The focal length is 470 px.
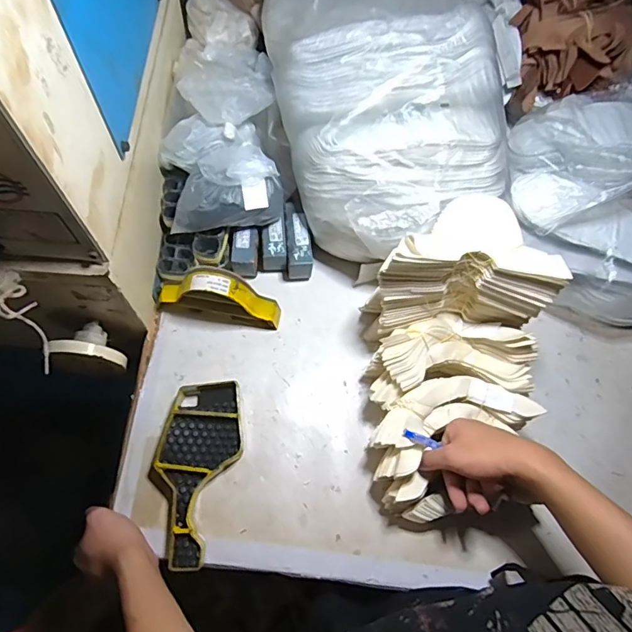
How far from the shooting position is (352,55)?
0.568m

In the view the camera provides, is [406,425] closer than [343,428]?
Yes

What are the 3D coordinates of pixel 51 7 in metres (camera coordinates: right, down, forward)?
(-0.186, -0.215, 0.337)

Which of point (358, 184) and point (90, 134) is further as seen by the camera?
point (358, 184)

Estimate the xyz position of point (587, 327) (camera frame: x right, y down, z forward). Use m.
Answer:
(0.392, 0.018, 0.699)

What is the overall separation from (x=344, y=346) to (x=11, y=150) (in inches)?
17.35

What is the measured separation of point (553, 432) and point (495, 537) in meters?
0.162

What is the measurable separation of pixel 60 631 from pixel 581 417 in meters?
1.151

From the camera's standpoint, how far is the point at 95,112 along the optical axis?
16.49 inches

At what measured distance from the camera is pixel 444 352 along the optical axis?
0.579 m

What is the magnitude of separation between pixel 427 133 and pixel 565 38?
1.007 feet

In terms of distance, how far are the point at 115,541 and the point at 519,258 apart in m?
0.536

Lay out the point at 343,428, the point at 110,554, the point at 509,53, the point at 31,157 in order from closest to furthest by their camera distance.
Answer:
the point at 31,157, the point at 110,554, the point at 343,428, the point at 509,53

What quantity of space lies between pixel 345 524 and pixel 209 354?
0.914ft

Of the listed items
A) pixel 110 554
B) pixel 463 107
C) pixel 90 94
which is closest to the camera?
pixel 90 94

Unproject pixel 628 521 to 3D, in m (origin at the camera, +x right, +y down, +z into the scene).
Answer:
(0.269, 0.178, 0.409)

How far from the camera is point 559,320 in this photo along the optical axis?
0.696m

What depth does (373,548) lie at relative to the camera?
555 millimetres

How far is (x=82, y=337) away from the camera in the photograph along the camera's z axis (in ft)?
1.911

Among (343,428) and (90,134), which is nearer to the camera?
(90,134)

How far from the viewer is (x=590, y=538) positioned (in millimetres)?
413

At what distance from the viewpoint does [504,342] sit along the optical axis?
55.4 centimetres

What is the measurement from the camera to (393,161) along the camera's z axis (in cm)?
56.4
